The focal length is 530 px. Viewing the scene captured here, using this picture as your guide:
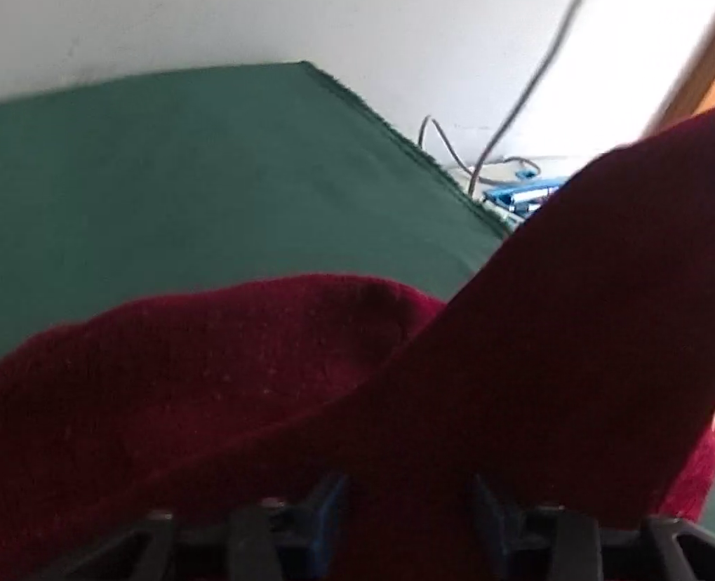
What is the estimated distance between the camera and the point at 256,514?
0.097 metres

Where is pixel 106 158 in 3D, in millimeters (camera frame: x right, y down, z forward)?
(-163, -89, 309)

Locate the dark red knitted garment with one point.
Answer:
(276, 395)

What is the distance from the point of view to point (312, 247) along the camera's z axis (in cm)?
29.5

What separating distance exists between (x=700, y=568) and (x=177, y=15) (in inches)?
17.16

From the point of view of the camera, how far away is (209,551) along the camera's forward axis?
0.288 feet

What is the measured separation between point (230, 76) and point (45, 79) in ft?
0.545

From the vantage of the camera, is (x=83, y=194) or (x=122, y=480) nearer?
(x=122, y=480)

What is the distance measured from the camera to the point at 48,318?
0.693 ft

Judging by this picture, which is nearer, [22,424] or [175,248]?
[22,424]

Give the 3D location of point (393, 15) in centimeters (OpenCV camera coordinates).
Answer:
(2.9, -27.1, 46.8)

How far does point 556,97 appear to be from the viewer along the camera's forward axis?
70.0cm

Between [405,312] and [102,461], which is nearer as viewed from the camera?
[102,461]

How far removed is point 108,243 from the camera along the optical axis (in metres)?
0.255

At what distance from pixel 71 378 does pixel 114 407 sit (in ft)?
0.068

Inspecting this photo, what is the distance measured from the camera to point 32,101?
12.80 inches

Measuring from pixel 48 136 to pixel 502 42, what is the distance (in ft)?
1.628

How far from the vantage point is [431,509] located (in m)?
0.134
